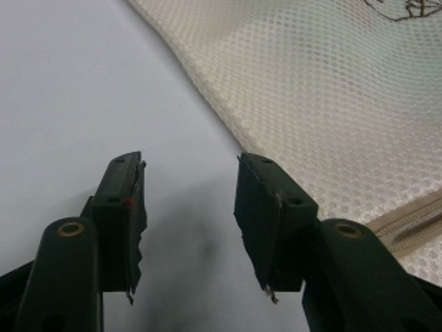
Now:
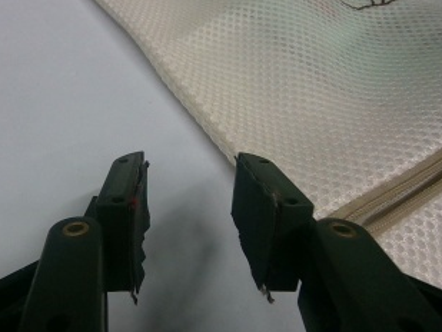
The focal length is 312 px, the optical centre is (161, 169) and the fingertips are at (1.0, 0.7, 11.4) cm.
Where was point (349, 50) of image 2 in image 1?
[385, 62]
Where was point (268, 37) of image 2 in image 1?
[301, 46]
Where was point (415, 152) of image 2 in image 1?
out of view
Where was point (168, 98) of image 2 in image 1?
[198, 101]
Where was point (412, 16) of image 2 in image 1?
out of view
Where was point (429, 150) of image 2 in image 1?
out of view
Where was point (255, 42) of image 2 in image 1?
[288, 50]
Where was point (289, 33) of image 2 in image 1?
[323, 42]
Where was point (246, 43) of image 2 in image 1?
[279, 51]
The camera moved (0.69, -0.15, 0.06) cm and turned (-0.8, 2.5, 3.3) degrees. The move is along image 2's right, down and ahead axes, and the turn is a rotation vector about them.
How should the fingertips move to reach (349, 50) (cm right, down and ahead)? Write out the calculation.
In image 1: (385, 62)
Lens distortion: small
Corrected for the turn = (385, 62) rotated by (0.8, -2.5, -3.3) degrees = (360, 48)
Disparity in x = 360 - 349 = 11 px
Pixels from centre = 360 - 161 = 199 px
Depth = (focal length × move right - pixels from centre × move ahead) / disparity = (312 × 0.69 - 199 × 0.06) / 11 = (215.28 - 11.94) / 11 = 203.34 / 11 = 18.5 cm
Right of the camera ≈ 11.3 cm
Down from the camera ≈ -7.1 cm
Offset = (right, down, depth) - fingertips = (11.3, -7.1, 18.5) - (1.0, 0.7, 11.4) = (10.3, -7.8, 7.1) cm
Would the fingertips close on that exact spot? no
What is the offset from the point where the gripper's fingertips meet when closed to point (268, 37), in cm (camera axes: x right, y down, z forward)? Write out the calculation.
In image 1: (301, 46)
Lens distortion: small, but there's too little parallax to triangulate reliably
Depth ≈ 17.9 cm
Right of the camera = (x - centre x) × depth / focal length = (268 - 161) × 17.9 / 312 = 6.1 cm
Down from the camera = (y - centre y) × depth / focal length = (37 - 169) × 17.9 / 312 = -7.6 cm
Offset = (right, down, depth) - fingertips = (6.1, -7.6, 17.9) - (1.0, 0.7, 11.4) = (5.1, -8.3, 6.5) cm
Would the fingertips close on that exact spot? no
